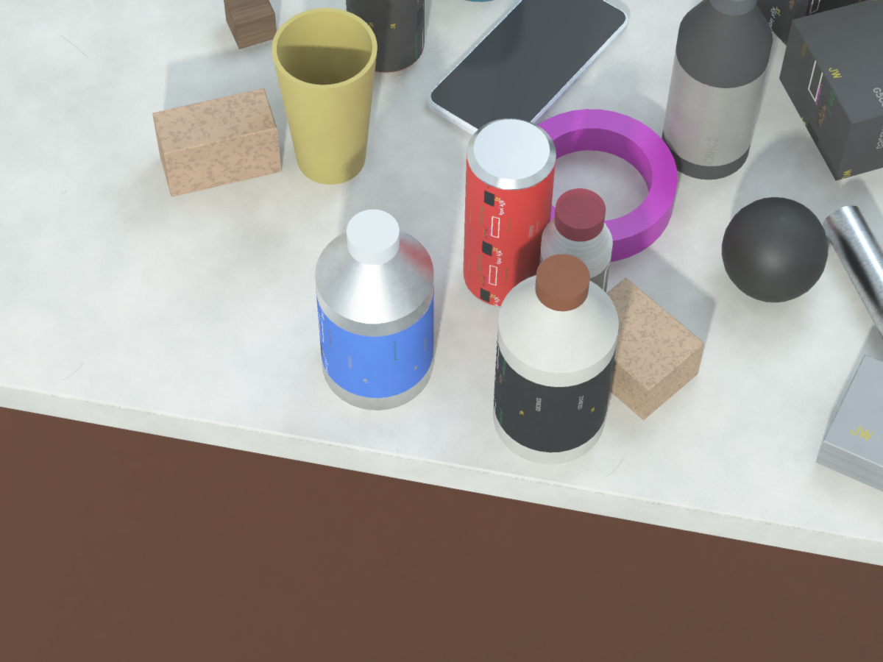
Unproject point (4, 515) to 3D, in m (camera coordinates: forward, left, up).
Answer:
(2.260, 0.481, -0.204)

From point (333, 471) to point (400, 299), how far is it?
44.31 inches

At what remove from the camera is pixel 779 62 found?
142.4 cm

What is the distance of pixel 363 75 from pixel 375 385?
19.4 centimetres

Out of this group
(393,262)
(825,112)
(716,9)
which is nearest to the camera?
(393,262)

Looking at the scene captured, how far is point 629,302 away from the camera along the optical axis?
1.27m

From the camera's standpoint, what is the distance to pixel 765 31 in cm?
127.9

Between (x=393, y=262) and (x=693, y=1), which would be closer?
(x=393, y=262)

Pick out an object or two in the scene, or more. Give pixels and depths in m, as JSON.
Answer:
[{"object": "block", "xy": [250, 21], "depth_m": 1.407}, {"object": "cup", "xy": [327, 109], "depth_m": 1.285}]

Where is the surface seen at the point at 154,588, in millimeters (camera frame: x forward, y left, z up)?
(2214, 310, -278)

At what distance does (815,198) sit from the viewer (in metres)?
1.36

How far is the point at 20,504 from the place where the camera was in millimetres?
2268

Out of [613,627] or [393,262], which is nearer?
[393,262]

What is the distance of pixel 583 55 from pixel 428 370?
0.28 metres

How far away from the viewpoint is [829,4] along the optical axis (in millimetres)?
1398

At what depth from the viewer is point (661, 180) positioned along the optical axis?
1338 millimetres

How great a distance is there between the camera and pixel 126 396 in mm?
1274

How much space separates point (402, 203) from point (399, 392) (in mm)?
157
